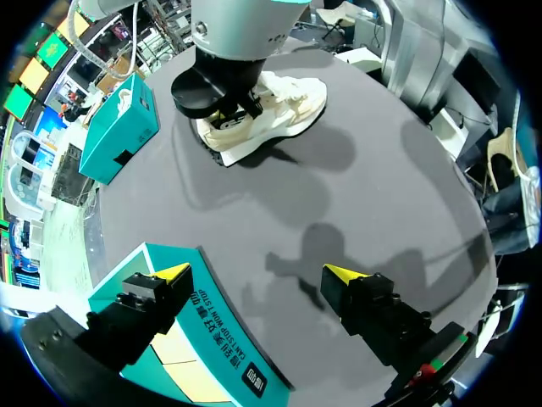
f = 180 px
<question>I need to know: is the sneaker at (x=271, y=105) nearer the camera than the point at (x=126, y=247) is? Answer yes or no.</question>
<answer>yes</answer>
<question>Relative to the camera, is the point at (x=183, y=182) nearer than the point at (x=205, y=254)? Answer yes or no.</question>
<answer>no</answer>
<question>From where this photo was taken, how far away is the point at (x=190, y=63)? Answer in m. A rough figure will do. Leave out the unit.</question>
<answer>0.57</answer>
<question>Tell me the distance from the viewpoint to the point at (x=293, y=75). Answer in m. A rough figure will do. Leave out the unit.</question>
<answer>0.41</answer>
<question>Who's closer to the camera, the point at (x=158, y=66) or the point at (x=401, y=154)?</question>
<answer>point at (x=401, y=154)</answer>
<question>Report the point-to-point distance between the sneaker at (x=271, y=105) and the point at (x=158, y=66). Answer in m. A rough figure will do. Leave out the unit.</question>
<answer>3.79</answer>
